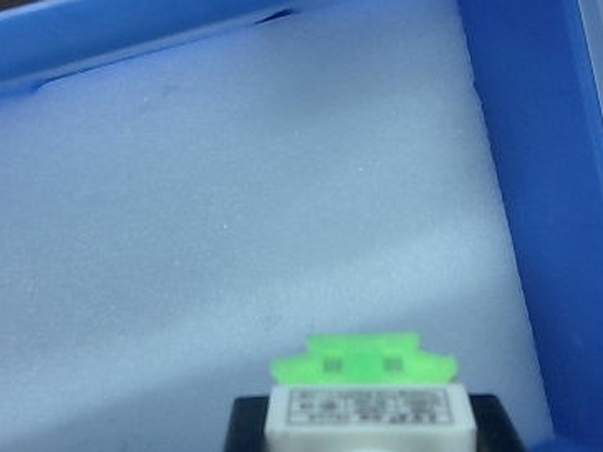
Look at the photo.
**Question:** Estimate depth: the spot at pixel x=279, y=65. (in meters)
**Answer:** 0.272 m

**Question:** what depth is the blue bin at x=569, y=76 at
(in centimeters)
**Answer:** 24.3 cm

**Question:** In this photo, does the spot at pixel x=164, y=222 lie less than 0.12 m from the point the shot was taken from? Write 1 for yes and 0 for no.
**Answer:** 0

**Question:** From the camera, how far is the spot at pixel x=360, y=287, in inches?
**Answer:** 11.7 in

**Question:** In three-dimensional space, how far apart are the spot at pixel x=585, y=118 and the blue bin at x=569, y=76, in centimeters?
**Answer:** 1.4 cm

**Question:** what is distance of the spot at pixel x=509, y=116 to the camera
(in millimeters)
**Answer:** 277 mm

